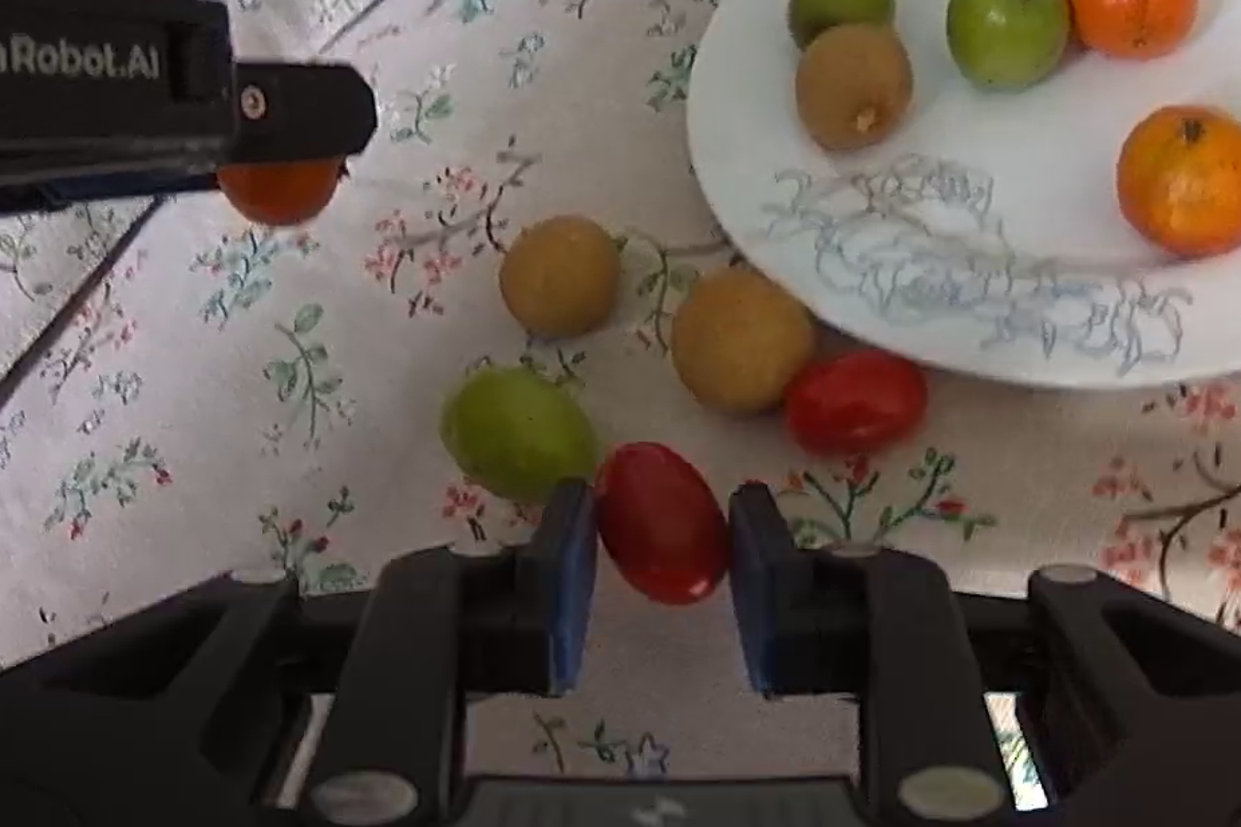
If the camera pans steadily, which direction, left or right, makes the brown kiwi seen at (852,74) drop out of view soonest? left
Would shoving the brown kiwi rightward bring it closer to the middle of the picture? no
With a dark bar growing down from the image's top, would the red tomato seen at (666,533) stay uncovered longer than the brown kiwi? yes
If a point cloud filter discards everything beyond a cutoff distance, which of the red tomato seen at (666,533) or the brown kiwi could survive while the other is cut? the red tomato
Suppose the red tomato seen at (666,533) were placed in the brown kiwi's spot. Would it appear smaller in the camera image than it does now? yes
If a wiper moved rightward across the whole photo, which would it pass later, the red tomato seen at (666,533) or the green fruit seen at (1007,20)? the green fruit
